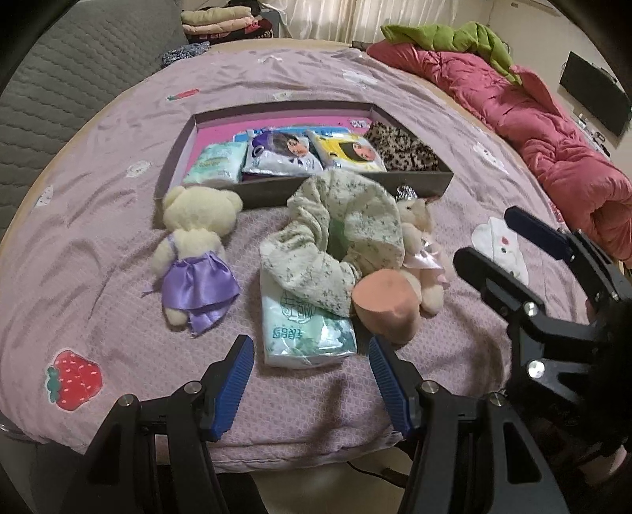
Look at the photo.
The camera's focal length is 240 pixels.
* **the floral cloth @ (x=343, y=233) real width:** 7.5 cm.
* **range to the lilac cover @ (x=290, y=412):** 13.6 cm.
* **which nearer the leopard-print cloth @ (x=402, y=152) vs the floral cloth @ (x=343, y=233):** The floral cloth.
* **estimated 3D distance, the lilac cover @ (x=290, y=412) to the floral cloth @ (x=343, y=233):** 12.2 cm.
